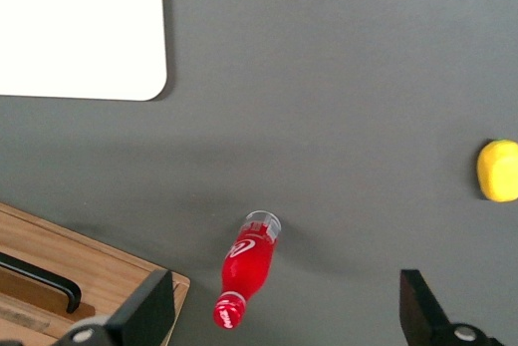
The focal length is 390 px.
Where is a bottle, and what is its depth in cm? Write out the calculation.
Pixel: (247, 261)
Edge pixels: (223, 263), (266, 275)
Span in the image = √((266 − 223)² + (275 − 263)²) = 45 px
Real span ≈ 4.9 cm
Distance = focal length × real span ÷ span in the image = 390 × 4.9 ÷ 45 = 42.5 cm
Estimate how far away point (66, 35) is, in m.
0.476
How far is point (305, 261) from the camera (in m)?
0.551
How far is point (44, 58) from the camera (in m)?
0.485
